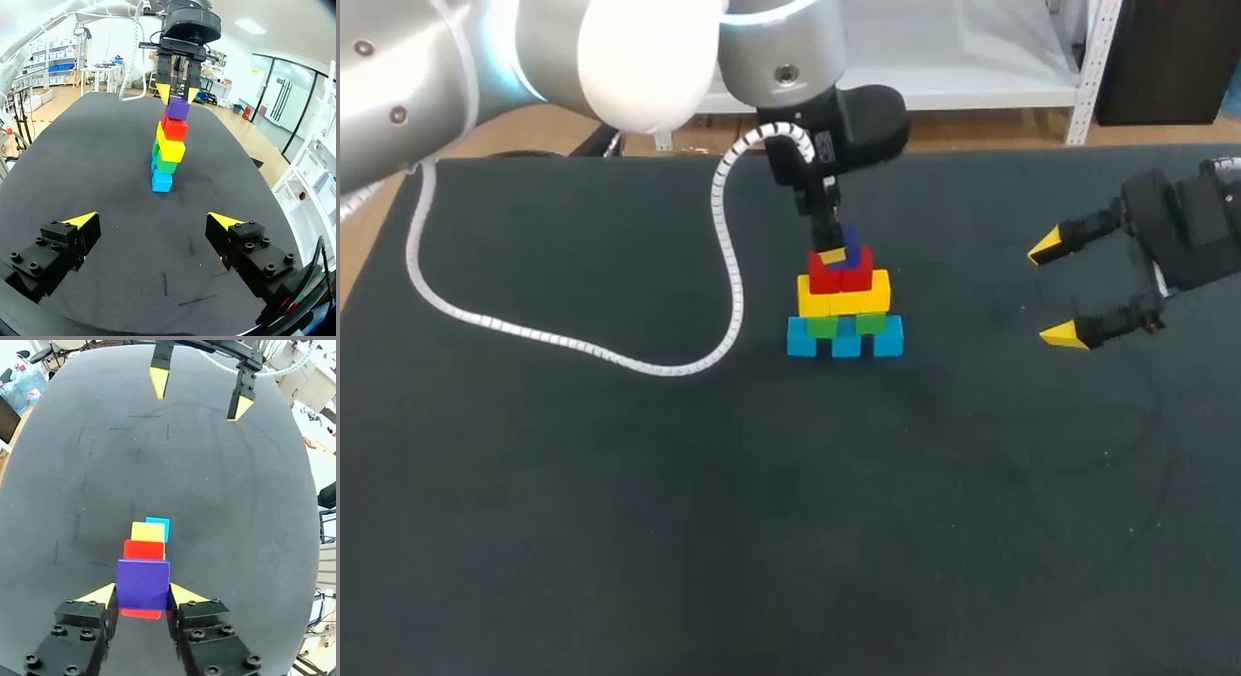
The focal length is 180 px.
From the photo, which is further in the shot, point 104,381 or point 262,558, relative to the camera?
point 104,381

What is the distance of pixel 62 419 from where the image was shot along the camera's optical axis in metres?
0.299

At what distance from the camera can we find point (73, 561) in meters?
0.233

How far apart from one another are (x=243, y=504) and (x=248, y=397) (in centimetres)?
16.5

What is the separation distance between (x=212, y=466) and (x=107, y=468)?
0.567ft

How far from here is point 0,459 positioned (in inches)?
41.27

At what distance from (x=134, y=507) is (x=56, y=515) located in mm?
131

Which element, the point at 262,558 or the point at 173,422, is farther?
the point at 173,422

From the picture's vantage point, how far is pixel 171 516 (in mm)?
261

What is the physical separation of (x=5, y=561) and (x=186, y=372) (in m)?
0.585

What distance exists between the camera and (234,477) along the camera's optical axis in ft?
0.935

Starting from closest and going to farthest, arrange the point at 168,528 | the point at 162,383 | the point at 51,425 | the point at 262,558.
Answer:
1. the point at 162,383
2. the point at 168,528
3. the point at 262,558
4. the point at 51,425

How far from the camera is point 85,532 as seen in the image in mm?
246

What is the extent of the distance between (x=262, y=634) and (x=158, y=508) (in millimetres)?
291

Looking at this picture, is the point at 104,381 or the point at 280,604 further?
the point at 104,381

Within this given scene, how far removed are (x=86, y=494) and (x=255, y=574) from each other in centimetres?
30.1

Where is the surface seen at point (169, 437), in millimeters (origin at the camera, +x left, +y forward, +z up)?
(-7, 296, 124)

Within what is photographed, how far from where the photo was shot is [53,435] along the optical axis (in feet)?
0.940

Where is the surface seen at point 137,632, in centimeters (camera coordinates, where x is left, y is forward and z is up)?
(3.9, 21.4, -18.4)

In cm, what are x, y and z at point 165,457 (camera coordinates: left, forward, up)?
(0.3, 28.5, 8.4)

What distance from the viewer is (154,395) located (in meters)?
0.323

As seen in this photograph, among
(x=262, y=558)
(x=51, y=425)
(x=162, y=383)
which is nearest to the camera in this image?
(x=162, y=383)

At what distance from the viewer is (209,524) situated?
0.262 m
